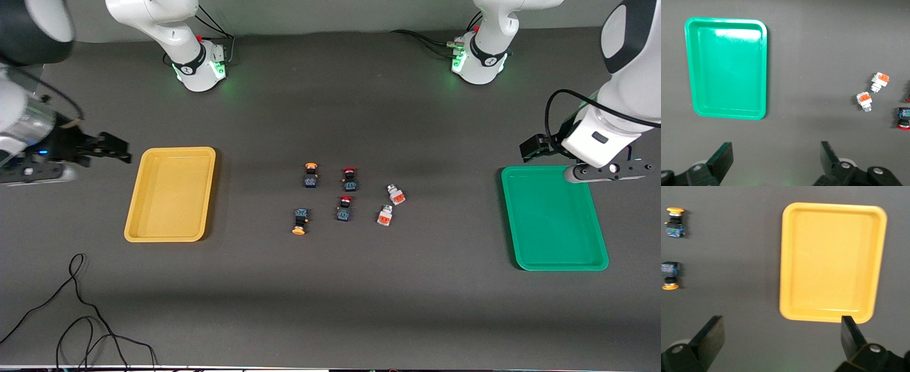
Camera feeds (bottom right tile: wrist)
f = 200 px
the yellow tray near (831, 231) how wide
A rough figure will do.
11 inches
